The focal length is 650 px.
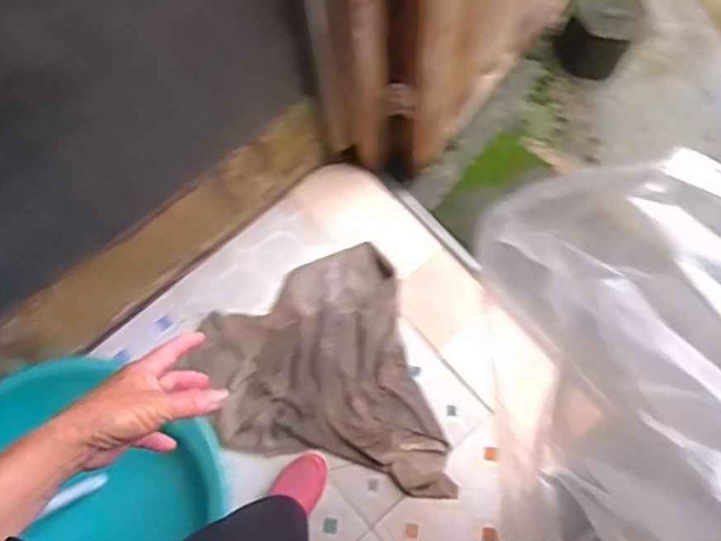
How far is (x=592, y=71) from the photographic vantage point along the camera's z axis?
5.329 ft

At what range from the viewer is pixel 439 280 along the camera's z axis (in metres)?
1.322

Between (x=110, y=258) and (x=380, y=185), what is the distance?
55.2 centimetres

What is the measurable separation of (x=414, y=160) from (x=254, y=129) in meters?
0.377

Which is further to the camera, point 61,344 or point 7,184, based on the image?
point 61,344

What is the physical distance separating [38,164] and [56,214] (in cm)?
11.3

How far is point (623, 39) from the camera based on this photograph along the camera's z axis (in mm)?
1554

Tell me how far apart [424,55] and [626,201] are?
61.1 centimetres

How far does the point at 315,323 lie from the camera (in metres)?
1.272

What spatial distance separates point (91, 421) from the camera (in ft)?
1.522

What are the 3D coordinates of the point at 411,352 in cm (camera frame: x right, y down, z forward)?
(9.8, 15.7, 123.8)

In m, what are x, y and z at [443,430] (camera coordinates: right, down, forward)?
(0.155, 0.296, 1.197)

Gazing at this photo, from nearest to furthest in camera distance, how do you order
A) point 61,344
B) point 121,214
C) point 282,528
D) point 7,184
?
point 282,528
point 7,184
point 121,214
point 61,344

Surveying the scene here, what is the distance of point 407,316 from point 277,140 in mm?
432

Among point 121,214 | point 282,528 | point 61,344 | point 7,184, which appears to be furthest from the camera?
point 61,344

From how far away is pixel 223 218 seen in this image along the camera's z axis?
4.169 feet

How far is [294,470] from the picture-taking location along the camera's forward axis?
1.164 metres

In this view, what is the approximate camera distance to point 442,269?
132.2cm

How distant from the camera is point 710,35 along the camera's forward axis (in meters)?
1.615

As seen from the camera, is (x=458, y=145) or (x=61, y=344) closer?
(x=61, y=344)

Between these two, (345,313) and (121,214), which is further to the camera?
(345,313)

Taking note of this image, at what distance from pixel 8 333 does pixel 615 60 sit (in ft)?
4.800

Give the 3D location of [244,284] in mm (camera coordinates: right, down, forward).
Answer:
(-230, 28, 1328)
